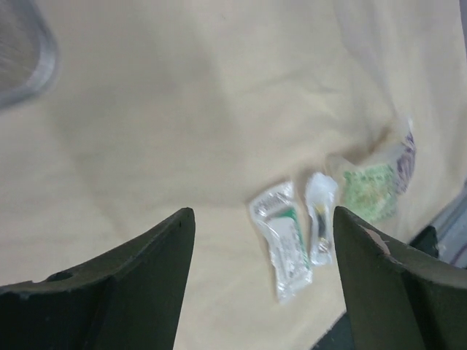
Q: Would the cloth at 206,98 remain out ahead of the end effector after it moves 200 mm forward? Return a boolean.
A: False
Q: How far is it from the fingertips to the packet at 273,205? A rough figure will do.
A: The gap from the gripper tips to the packet at 273,205 is around 170 mm.
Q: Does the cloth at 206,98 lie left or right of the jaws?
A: Relative to my fingers, the cloth at 206,98 is on my left.
